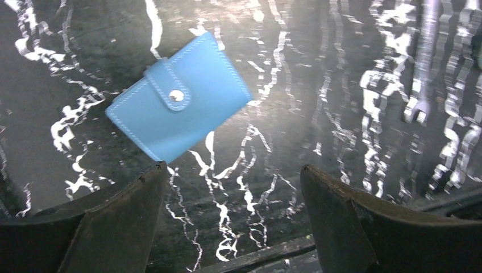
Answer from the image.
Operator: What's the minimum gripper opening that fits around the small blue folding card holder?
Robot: About 0.073 m
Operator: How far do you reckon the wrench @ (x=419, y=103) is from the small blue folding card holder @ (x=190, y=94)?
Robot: About 0.293 m
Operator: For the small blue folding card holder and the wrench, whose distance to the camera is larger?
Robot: The wrench
